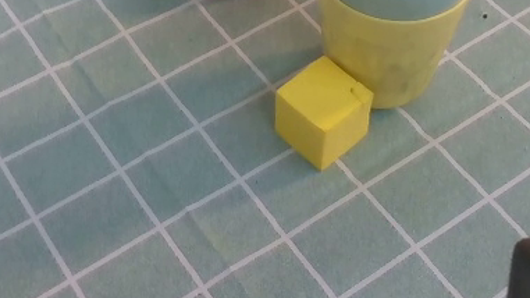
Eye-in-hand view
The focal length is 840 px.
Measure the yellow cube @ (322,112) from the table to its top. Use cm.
I'd say 3.9 cm.

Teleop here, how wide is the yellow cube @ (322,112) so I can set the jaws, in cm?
Approximately 4.8 cm.

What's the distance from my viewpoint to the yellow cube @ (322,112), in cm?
I'd estimate 42.1 cm.

